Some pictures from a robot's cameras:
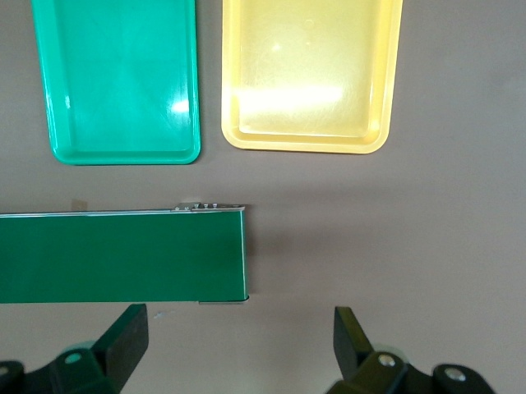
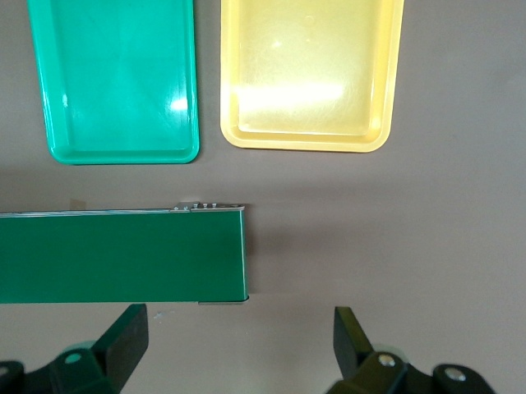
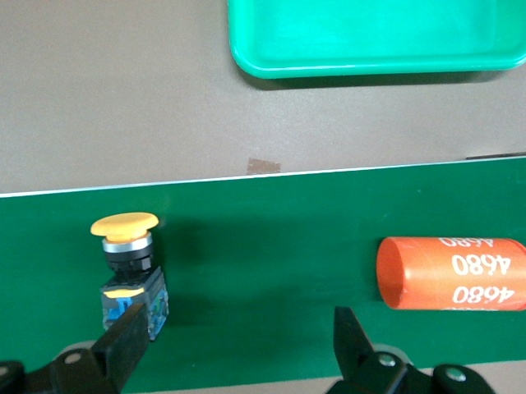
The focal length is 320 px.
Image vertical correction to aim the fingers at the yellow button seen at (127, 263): Up
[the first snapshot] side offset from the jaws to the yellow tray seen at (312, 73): 9 cm to the right
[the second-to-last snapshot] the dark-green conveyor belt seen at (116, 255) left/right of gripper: Left
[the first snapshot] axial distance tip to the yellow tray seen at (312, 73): 37 cm
